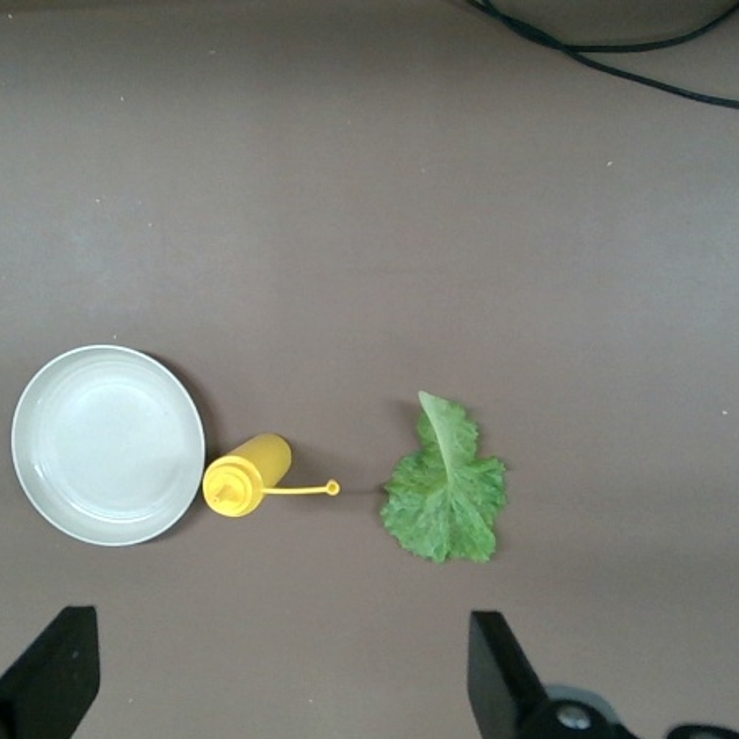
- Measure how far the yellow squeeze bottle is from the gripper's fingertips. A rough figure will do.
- 316 mm
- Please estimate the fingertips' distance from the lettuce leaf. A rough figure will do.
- 443 mm
